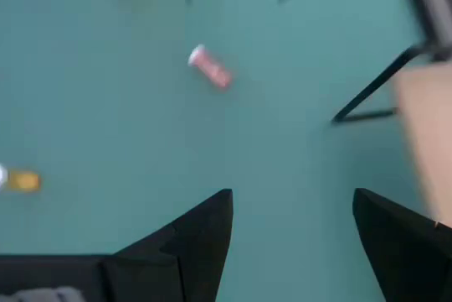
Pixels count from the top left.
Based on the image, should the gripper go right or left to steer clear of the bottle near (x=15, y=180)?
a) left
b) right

b

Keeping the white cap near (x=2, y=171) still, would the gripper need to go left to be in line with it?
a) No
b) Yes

b

